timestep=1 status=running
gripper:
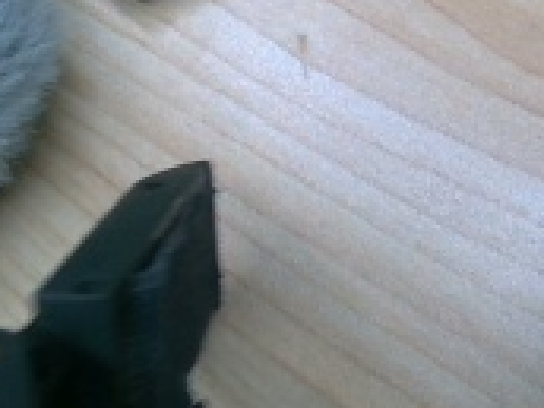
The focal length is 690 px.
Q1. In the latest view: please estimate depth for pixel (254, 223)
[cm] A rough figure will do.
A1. Approximately 11 centimeters

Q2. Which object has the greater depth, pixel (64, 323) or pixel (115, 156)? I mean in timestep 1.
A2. Pixel (115, 156)

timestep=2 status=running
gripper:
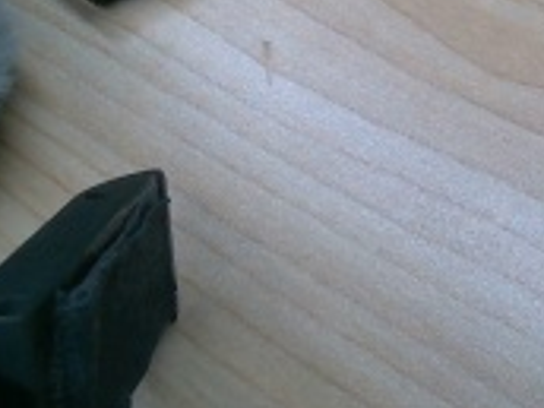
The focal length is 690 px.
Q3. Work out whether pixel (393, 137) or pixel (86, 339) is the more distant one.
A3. Pixel (393, 137)

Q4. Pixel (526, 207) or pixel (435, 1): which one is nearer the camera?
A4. Pixel (526, 207)

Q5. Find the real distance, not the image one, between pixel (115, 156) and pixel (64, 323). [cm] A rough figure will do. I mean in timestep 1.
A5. Approximately 6 centimeters

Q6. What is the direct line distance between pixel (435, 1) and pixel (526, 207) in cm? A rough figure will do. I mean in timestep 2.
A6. Approximately 5 centimeters

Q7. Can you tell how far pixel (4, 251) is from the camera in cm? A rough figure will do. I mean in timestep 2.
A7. Approximately 11 centimeters

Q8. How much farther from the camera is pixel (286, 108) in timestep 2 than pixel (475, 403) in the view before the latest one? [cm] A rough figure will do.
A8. 2 centimeters

